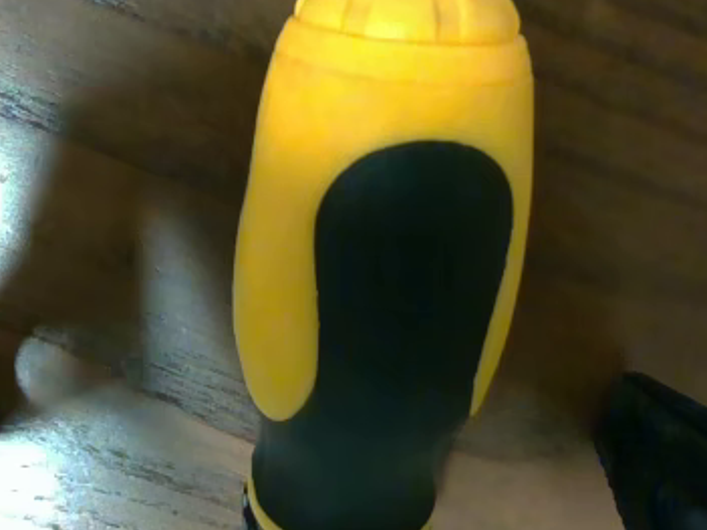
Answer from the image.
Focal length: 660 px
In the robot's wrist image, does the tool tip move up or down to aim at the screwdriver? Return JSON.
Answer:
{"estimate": "up"}
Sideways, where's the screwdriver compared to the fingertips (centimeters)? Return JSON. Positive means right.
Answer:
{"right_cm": 0.9}
